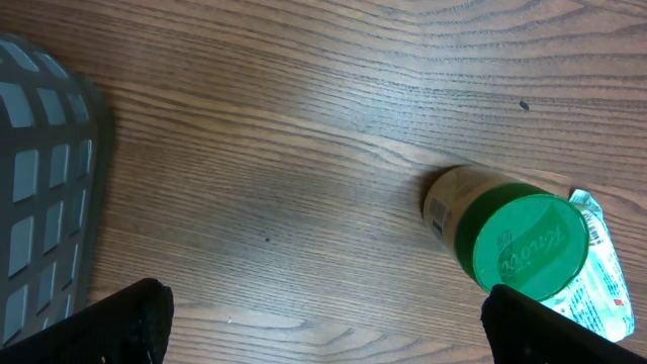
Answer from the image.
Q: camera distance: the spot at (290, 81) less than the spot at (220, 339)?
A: Yep.
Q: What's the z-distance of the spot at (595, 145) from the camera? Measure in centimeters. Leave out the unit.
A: 25.2
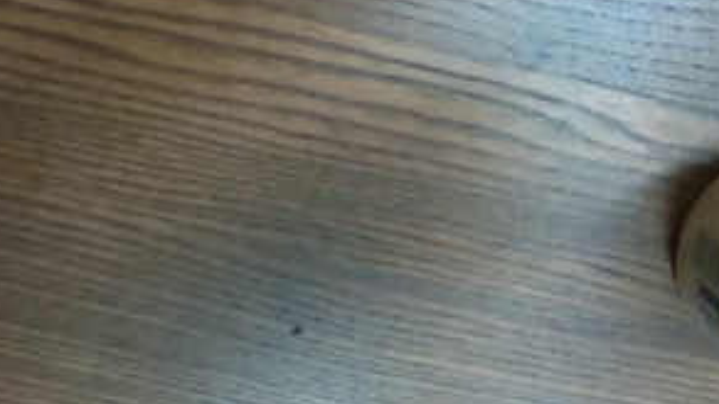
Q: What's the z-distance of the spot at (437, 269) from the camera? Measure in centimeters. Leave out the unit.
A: 25.4
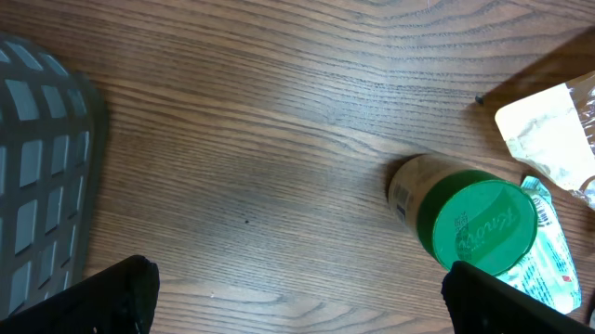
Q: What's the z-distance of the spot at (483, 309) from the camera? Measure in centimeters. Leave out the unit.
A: 7.7
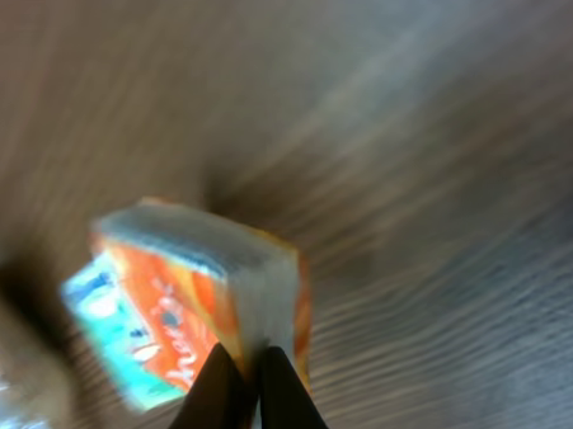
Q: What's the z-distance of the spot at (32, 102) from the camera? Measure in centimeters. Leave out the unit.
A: 20.4
